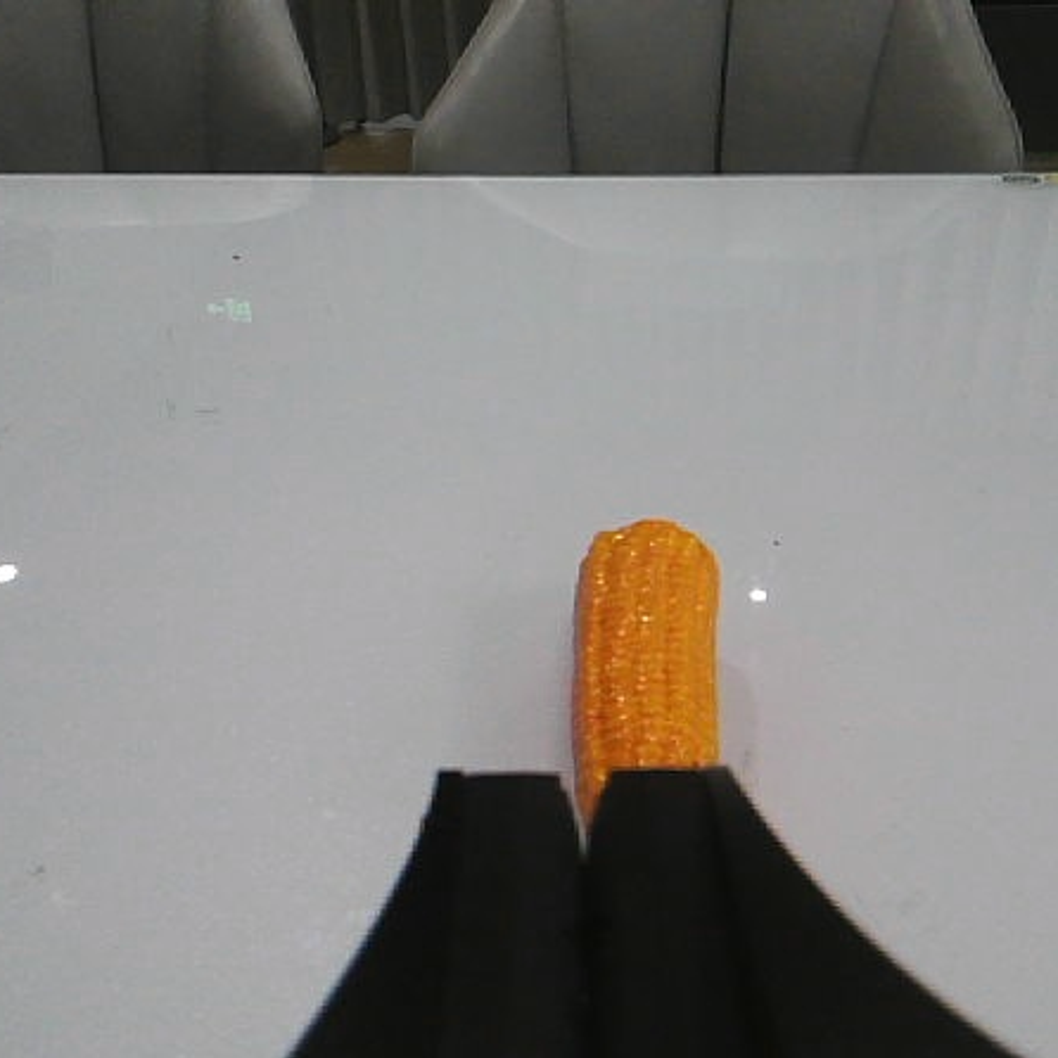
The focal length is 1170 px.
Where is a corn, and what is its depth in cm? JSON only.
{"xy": [646, 610], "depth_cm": 33.7}
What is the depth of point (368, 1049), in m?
0.08
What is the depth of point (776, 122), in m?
0.96
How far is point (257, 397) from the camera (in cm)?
55.7
